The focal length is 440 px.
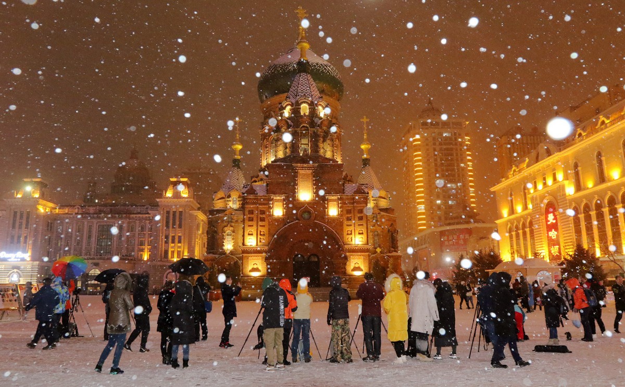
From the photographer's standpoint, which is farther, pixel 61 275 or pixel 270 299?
pixel 61 275

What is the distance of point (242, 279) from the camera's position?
36156 millimetres

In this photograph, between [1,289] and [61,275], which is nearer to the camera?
[61,275]

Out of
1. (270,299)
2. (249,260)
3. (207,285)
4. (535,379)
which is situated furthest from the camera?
(249,260)

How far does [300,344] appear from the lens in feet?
32.5

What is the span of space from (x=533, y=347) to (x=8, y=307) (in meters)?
19.8

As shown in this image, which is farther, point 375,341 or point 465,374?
point 375,341

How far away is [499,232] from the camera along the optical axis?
58.2 m

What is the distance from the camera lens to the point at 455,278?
50.4m

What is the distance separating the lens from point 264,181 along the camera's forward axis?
139ft

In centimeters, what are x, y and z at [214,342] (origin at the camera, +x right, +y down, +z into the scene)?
(-285, 433, 1266)

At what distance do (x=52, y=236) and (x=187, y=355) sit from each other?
73252 mm

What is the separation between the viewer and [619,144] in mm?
36406

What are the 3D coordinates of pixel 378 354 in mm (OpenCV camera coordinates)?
(1490, 3639, 9844)

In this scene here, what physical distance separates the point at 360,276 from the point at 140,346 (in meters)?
26.6

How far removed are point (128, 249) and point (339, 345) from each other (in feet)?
219

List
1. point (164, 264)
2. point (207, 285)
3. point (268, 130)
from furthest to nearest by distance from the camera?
point (164, 264)
point (268, 130)
point (207, 285)

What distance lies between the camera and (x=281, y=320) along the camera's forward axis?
352 inches

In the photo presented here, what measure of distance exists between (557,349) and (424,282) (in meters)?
3.61

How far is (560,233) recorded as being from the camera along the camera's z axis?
43656 millimetres

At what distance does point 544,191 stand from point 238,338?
4316 cm

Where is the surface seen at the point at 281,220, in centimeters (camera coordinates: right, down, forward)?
(-267, 233, 3750)

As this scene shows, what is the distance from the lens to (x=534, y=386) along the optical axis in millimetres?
7160
